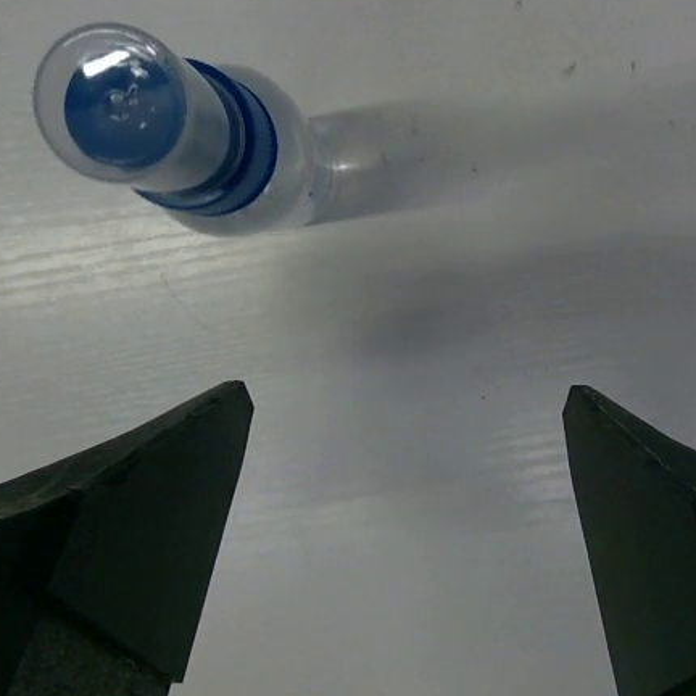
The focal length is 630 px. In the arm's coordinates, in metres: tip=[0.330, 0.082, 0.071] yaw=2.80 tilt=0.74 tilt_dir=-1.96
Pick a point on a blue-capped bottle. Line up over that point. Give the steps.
Blue-capped bottle: at (208, 139)
Going straight down, the gripper lands at: (404, 354)
Gap right in the picture: about -0.024 m
Gap up in the picture: about 0.050 m
Picture right, in the arm's axes = (cos(yaw), sin(yaw)) = (cos(2.80), sin(2.80)) = (-0.942, 0.335)
Picture up, in the arm's axes = (-sin(yaw), cos(yaw)) = (-0.335, -0.942)
Move = gap right * picture right + gap up * picture up = -0.024 * (-0.942, 0.335) + 0.050 * (-0.335, -0.942) = (0.006, -0.055) m
New position = tip + move = (0.330, 0.082) + (0.006, -0.055) = (0.336, 0.027) m
Distance to move = sqrt(0.006^2 + (-0.055)^2) = 0.055 m
Lined up before the move (within 0.02 m)? 0.055 >= 0.02, so no
